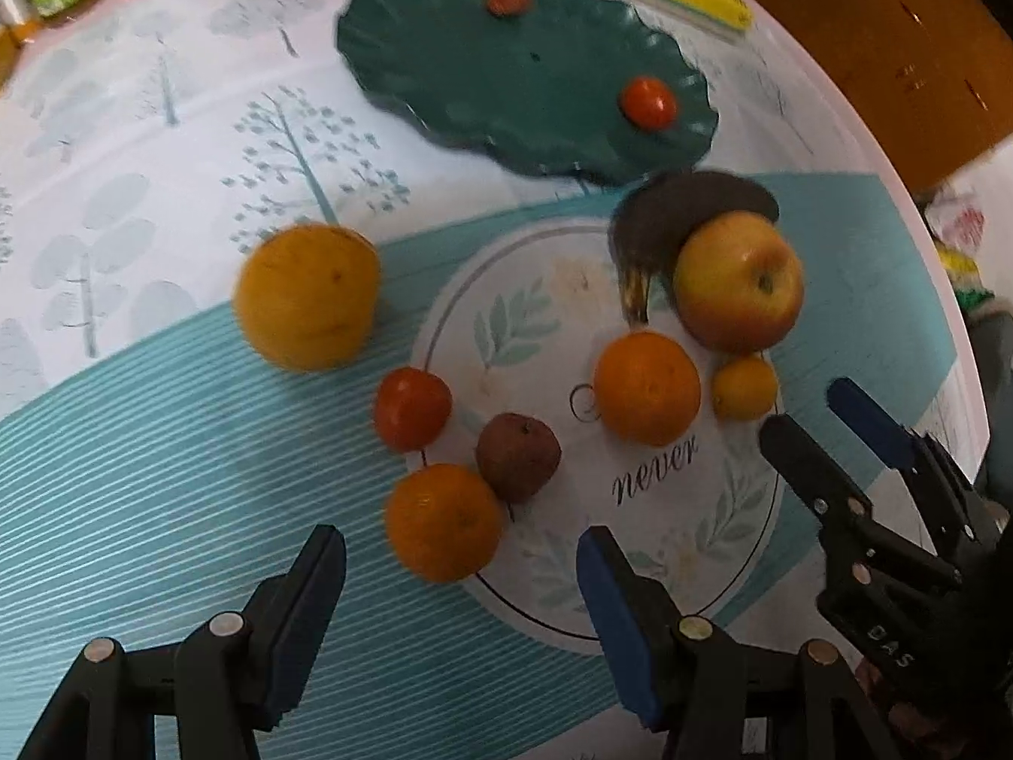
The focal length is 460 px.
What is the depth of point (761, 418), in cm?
20.8
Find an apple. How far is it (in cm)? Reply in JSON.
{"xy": [738, 281], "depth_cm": 16.3}
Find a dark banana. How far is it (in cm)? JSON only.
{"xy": [668, 208], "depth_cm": 18.7}
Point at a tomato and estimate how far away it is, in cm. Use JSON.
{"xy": [647, 101], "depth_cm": 20.4}
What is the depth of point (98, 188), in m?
0.174
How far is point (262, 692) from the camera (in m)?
0.062
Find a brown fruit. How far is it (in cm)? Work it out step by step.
Pixel: (518, 456)
Edge pixels: (487, 422), (544, 485)
Size in the image = √((544 - 487)² + (485 - 422)²) = 85 px
Real size ≈ 3.0 cm
Depth = focal length · real size / size in the image = 460 · 3.0 / 85 = 16.2 cm
